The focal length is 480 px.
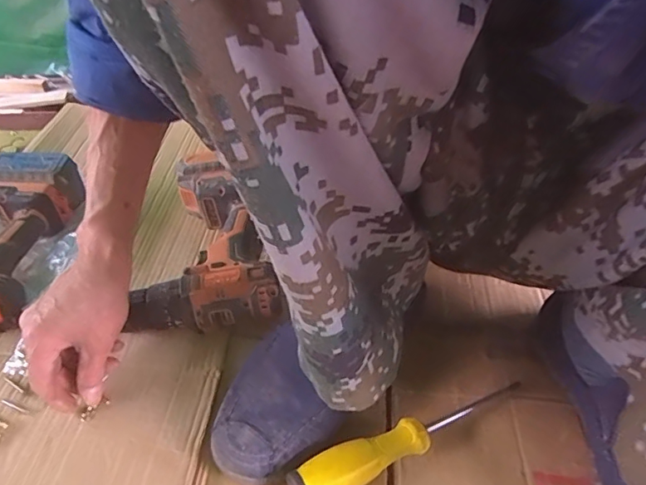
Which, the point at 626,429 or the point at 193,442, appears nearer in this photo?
the point at 626,429

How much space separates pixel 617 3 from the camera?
171mm

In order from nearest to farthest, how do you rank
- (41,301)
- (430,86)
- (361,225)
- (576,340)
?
(430,86)
(361,225)
(41,301)
(576,340)

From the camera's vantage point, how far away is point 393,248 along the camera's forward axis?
0.299m

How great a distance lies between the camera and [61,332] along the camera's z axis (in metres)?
0.335

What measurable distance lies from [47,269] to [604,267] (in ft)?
1.613

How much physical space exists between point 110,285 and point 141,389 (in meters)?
0.109

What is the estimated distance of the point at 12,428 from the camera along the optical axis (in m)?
0.359

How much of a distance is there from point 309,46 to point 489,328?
37.8 centimetres

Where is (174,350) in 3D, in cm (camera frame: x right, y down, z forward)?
(-14.1, 10.3, 43.5)

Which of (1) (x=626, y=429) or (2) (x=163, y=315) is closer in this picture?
(1) (x=626, y=429)

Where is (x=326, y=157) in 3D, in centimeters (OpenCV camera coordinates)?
(0.0, -3.5, 21.1)

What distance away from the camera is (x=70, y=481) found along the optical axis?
1.084 feet

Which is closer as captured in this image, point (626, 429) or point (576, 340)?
point (626, 429)

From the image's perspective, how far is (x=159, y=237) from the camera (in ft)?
1.815

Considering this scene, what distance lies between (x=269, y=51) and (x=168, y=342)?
1.136ft

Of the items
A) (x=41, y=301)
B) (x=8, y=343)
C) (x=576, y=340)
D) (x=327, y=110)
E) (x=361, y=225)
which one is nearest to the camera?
(x=327, y=110)

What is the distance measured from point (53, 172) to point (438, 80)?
1.616 ft

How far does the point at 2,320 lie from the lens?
1.393ft

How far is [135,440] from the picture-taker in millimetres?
360

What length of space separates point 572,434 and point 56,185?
0.565 metres

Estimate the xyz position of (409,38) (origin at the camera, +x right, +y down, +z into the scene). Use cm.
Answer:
(2.8, -6.8, 17.9)

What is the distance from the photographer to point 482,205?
13.29 inches
